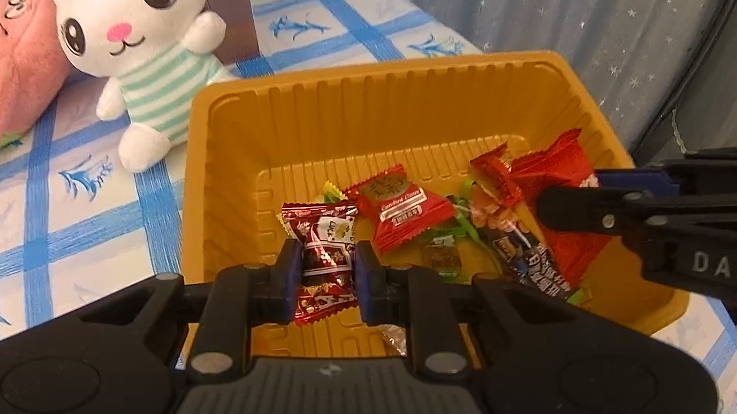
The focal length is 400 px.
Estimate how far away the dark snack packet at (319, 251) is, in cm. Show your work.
True size ≈ 4.5 cm
Edges: (318, 203), (322, 317)
Size in the image = √((322 - 318)² + (317 - 203)²) = 114 px
Depth = focal length × true size / size in the image = 400 × 4.5 / 114 = 15.8 cm
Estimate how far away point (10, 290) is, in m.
0.225
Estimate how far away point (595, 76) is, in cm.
91.4
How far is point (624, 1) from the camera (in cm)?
73.0
